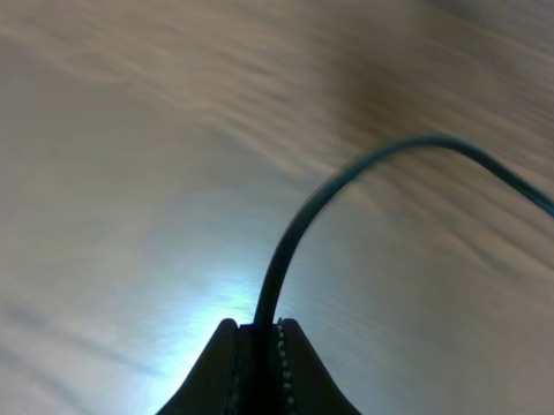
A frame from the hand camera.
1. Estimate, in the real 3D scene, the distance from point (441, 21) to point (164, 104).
About 7.9 inches.
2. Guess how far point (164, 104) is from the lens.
About 10.8 inches.
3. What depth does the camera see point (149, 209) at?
About 10.9 inches.
